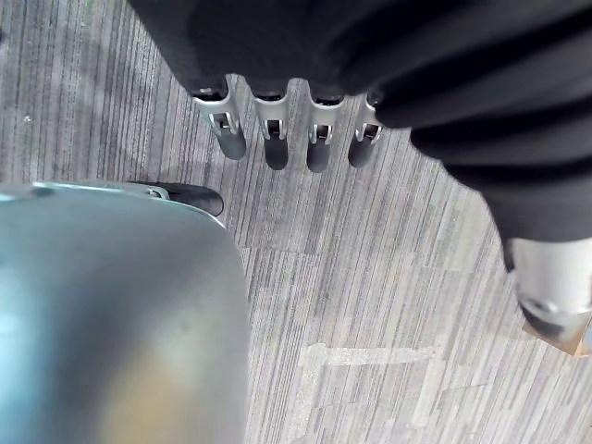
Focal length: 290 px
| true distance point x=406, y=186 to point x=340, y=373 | 57.0 cm |
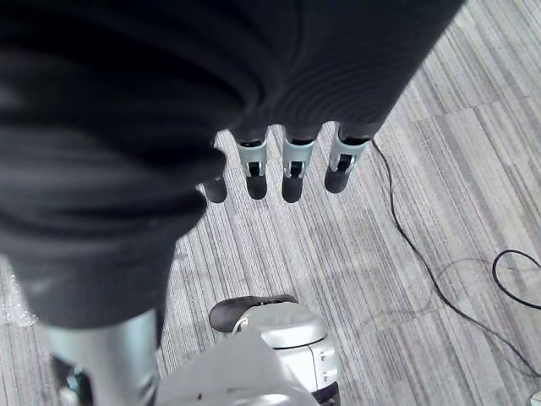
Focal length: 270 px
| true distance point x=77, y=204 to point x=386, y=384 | 72.0 cm |
